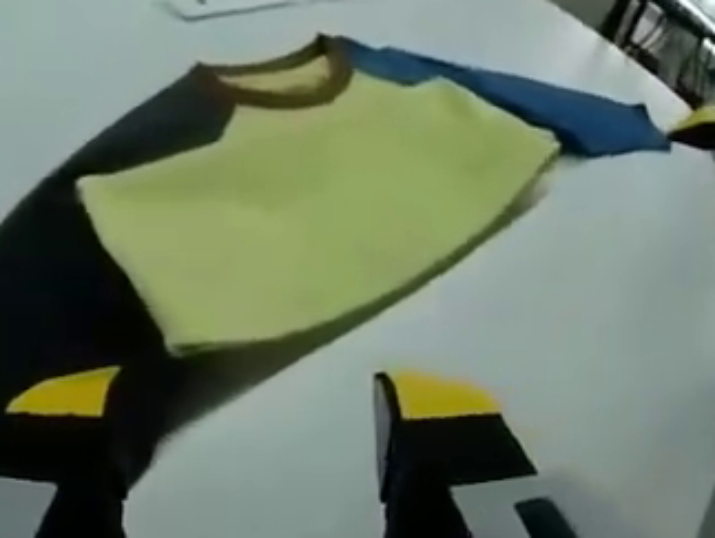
[INFO] camera proximity the flat white strip located at 260,1 vs the spot at 195,233: The spot at 195,233.
[INFO] point-to-point distance the flat white strip located at 260,1–the spot at 344,215: 29.6 centimeters.
[INFO] farthest of the spot at 344,215 and the spot at 634,63: The spot at 634,63.
[INFO] the spot at 603,426 camera distance: 23.1 centimeters.
